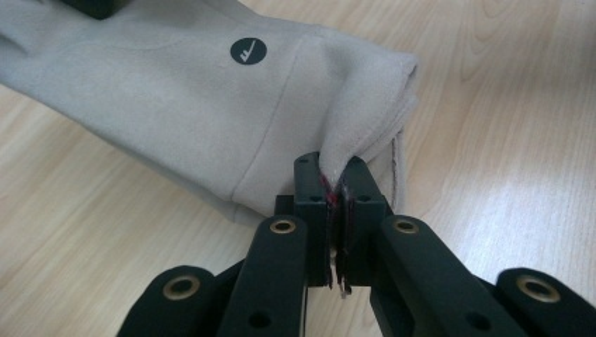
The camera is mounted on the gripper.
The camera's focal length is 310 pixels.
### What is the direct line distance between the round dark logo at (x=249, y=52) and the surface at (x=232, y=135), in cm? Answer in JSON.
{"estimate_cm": 4.3}

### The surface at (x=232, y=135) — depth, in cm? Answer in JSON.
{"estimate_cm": 12.5}

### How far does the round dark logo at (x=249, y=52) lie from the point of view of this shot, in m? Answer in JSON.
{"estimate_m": 0.140}

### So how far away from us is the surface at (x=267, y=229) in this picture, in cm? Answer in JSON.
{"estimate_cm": 7.1}

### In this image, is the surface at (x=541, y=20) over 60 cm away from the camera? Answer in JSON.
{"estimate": false}

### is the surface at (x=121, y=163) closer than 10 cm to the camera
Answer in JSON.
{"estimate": false}

